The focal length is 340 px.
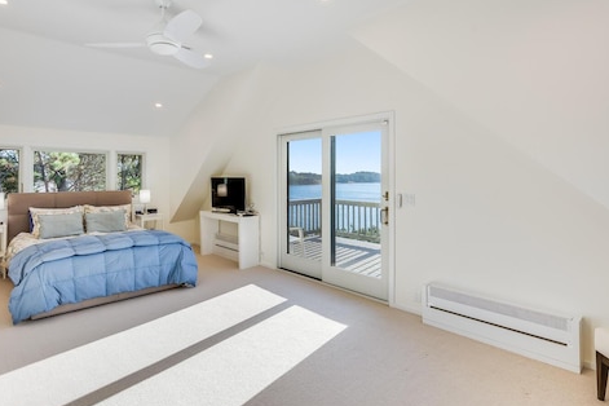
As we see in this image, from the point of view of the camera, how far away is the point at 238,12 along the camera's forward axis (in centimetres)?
295

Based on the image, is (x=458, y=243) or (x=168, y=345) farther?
(x=458, y=243)

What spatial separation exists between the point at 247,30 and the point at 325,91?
1.38 m

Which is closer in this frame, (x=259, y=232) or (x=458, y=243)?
(x=458, y=243)

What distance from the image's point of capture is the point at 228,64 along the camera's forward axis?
440cm

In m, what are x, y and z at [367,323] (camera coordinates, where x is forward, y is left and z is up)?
(3.50, -0.57, -1.15)

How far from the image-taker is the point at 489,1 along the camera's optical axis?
8.63 ft

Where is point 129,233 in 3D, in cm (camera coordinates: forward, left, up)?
(425, 228, -39)

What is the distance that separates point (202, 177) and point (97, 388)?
4153 mm

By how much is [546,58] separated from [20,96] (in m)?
5.72

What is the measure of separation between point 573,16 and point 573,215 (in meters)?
1.43

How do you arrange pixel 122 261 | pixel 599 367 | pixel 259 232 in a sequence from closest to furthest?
pixel 599 367 → pixel 122 261 → pixel 259 232

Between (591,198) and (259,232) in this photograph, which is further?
(259,232)

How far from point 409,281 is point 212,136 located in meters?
3.50

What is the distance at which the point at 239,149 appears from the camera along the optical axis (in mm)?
5797

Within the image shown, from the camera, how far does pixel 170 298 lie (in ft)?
12.9

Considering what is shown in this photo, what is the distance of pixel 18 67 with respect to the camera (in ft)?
12.0

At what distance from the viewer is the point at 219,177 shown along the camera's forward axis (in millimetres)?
5704

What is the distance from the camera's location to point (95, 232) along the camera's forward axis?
4.80 metres

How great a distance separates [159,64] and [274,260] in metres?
3.28

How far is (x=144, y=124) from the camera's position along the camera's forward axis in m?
5.75

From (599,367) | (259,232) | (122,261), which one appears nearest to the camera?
(599,367)

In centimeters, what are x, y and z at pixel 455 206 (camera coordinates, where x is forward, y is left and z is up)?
(349, -140, -2)
